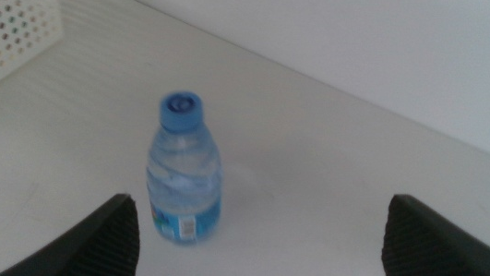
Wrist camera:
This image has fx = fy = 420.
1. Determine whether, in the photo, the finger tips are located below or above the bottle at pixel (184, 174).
Below
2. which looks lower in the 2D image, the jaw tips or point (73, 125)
The jaw tips
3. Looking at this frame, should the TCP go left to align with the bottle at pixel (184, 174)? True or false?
True
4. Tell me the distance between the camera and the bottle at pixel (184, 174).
320 millimeters
